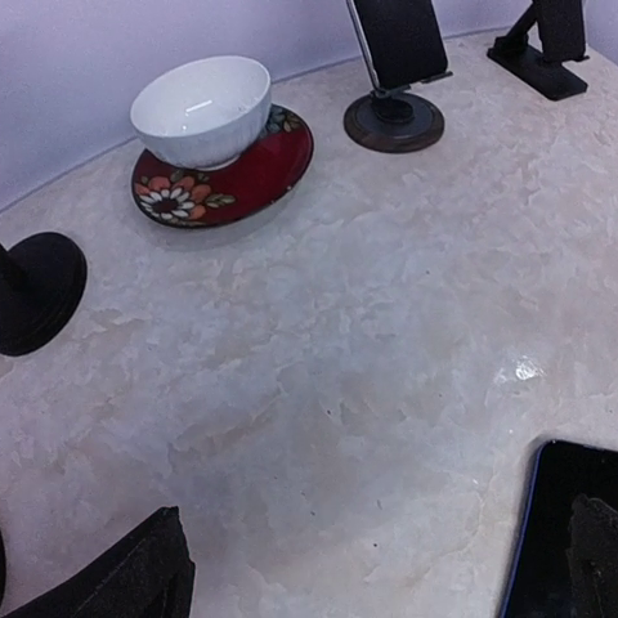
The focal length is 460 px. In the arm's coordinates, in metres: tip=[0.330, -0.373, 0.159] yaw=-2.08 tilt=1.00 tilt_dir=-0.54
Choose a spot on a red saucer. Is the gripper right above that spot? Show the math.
Red saucer: at (175, 196)
Where the gripper would land: (368, 549)
Gap right in the image ≈ -0.156 m
Gap up in the image ≈ 0.255 m
Image right, in the arm's axes = (cos(yaw), sin(yaw)) = (cos(-2.08), sin(-2.08)) = (-0.487, -0.873)
Image up, in the arm's axes = (-sin(yaw), cos(yaw)) = (0.873, -0.487)
Move = gap right * image right + gap up * image up = -0.156 * (-0.487, -0.873) + 0.255 * (0.873, -0.487) = (0.299, 0.012) m
Goal = tip + move = (0.330, -0.373) + (0.299, 0.012) = (0.629, -0.361) m
Length of the move = sqrt(0.299^2 + 0.012^2) = 0.299 m
Lined up (within 0.02 m)? 0.299 >= 0.02, so no
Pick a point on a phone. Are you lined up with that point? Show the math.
Phone: at (399, 32)
Where the gripper would land: (368, 549)
Gap right in the image ≈ 0.026 m
Gap up in the image ≈ 0.342 m
Image right, in the arm's axes = (cos(yaw), sin(yaw)) = (cos(-2.08), sin(-2.08)) = (-0.487, -0.873)
Image up, in the arm's axes = (-sin(yaw), cos(yaw)) = (0.873, -0.487)
Move = gap right * image right + gap up * image up = 0.026 * (-0.487, -0.873) + 0.342 * (0.873, -0.487) = (0.286, -0.189) m
Goal = tip + move = (0.330, -0.373) + (0.286, -0.189) = (0.616, -0.562) m
Length of the move = sqrt(0.286^2 + (-0.189)^2) = 0.343 m
Lined up (within 0.02 m)? 0.343 >= 0.02, so no
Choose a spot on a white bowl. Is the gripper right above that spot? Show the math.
White bowl: at (205, 110)
Where the gripper would land: (368, 549)
Gap right in the image ≈ -0.141 m
Gap up in the image ≈ 0.333 m
Image right, in the arm's axes = (cos(yaw), sin(yaw)) = (cos(-2.08), sin(-2.08)) = (-0.487, -0.873)
Image up, in the arm's axes = (-sin(yaw), cos(yaw)) = (0.873, -0.487)
Move = gap right * image right + gap up * image up = -0.141 * (-0.487, -0.873) + 0.333 * (0.873, -0.487) = (0.359, -0.039) m
Goal = tip + move = (0.330, -0.373) + (0.359, -0.039) = (0.689, -0.412) m
Length of the move = sqrt(0.359^2 + (-0.039)^2) = 0.361 m
Lined up (within 0.02 m)? 0.361 >= 0.02, so no
